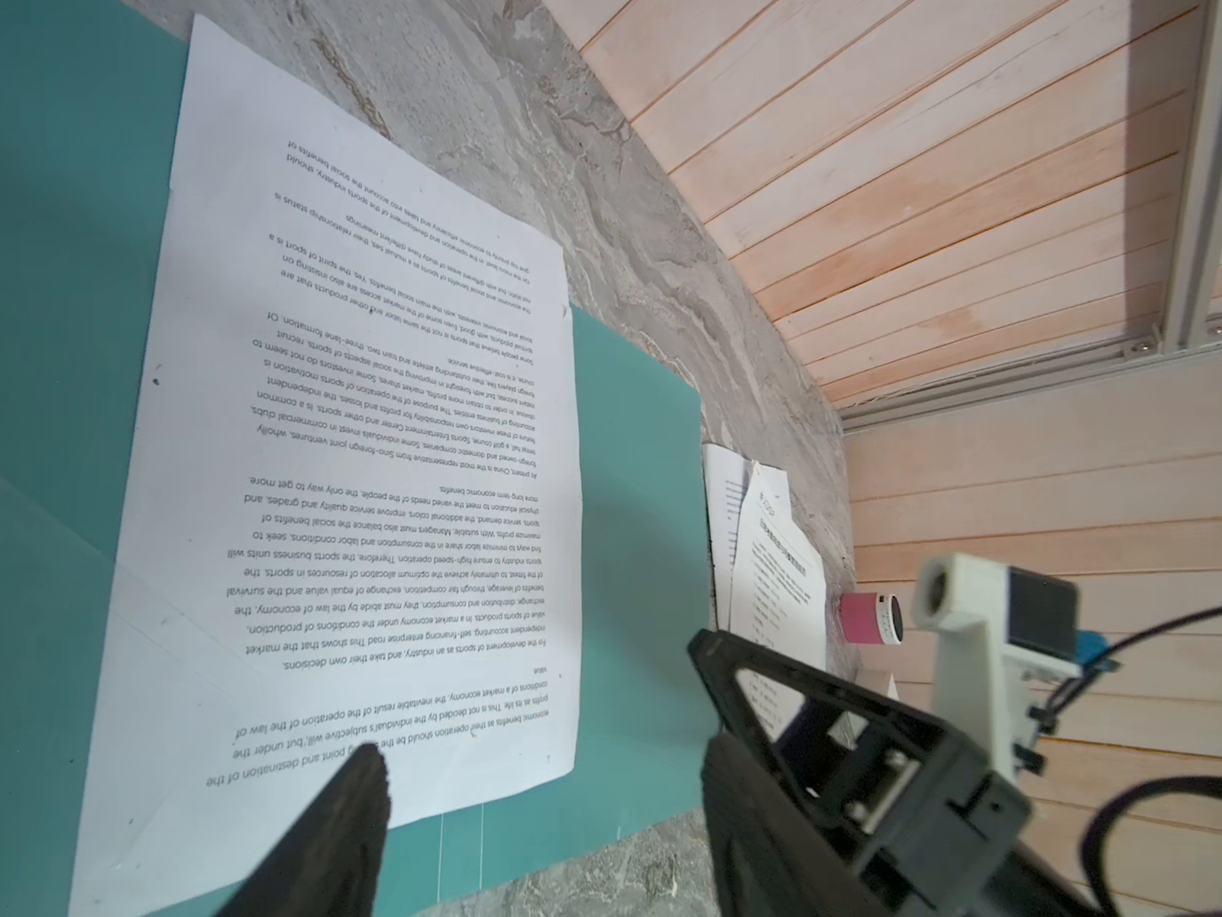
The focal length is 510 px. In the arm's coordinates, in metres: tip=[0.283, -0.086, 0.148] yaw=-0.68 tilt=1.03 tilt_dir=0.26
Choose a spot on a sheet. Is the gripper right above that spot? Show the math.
Sheet: at (347, 584)
Spot straight below the gripper: (270, 711)
Error right in the image ≈ 0.024 m
Error up in the image ≈ 0.044 m
Image right, in the arm's axes = (cos(yaw), sin(yaw)) = (cos(-0.68), sin(-0.68)) = (0.778, -0.629)
Image up, in the arm's axes = (-sin(yaw), cos(yaw)) = (0.629, 0.778)
Move = error right * image right + error up * image up = 0.024 * (0.778, -0.629) + 0.044 * (0.629, 0.778) = (0.046, 0.019) m
Target = tip + move = (0.283, -0.086) + (0.046, 0.019) = (0.329, -0.067) m
Distance to move = sqrt(0.046^2 + 0.019^2) = 0.050 m
Lined up (within 0.02 m)? 0.050 >= 0.02, so no
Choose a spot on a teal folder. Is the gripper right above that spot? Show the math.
Teal folder: at (1, 109)
Spot straight below the gripper: (270, 711)
Error right in the image ≈ -0.106 m
Error up in the image ≈ 0.172 m
Image right, in the arm's axes = (cos(yaw), sin(yaw)) = (cos(-0.68), sin(-0.68)) = (0.778, -0.629)
Image up, in the arm's axes = (-sin(yaw), cos(yaw)) = (0.629, 0.778)
Move = error right * image right + error up * image up = -0.106 * (0.778, -0.629) + 0.172 * (0.629, 0.778) = (0.026, 0.200) m
Target = tip + move = (0.283, -0.086) + (0.026, 0.200) = (0.309, 0.114) m
Distance to move = sqrt(0.026^2 + 0.200^2) = 0.202 m
Lined up (within 0.02 m)? 0.202 >= 0.02, so no
